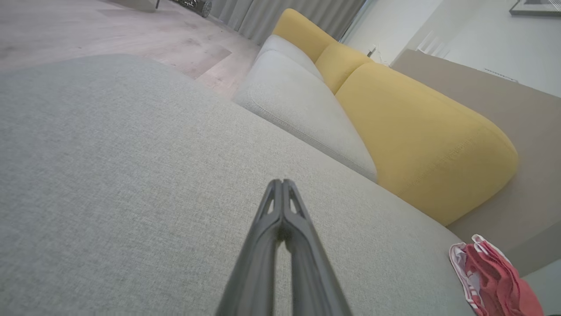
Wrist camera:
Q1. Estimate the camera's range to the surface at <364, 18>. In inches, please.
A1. roughly 107.8 inches

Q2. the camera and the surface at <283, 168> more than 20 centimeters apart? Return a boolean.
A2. true

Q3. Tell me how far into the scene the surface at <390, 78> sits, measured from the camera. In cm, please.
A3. roughly 110.9 centimeters

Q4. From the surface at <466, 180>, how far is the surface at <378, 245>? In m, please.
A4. roughly 0.564 meters

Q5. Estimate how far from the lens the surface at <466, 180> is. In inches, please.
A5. roughly 26.0 inches

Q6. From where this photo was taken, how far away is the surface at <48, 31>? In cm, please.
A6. roughly 84.5 centimeters

